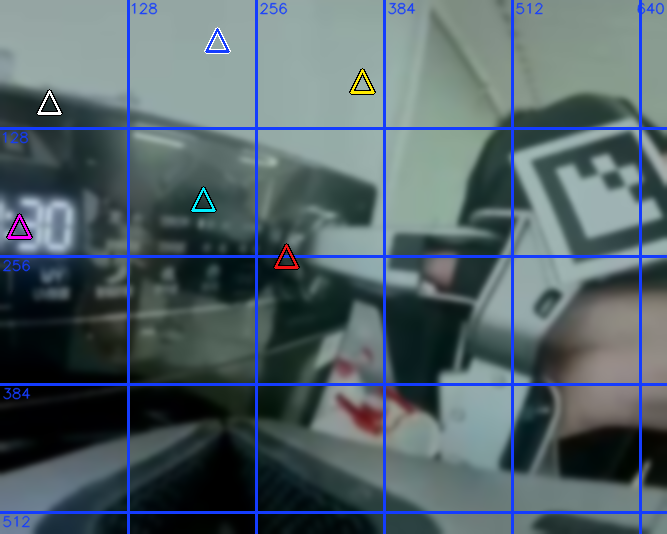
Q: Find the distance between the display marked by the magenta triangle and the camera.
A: 91 mm.
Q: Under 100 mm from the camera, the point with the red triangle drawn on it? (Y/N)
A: N.
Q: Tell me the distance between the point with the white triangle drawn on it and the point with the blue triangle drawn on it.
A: 993 mm.
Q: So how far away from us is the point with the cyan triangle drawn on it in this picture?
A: 161 mm.
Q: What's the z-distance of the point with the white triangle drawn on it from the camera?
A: 90 mm.
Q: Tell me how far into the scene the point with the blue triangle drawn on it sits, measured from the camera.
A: 856 mm.
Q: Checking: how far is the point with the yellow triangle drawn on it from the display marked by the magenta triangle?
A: 1609 mm.
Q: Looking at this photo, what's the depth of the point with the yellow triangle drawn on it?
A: 1467 mm.
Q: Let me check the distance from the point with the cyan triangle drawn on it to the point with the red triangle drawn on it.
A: 76 mm.
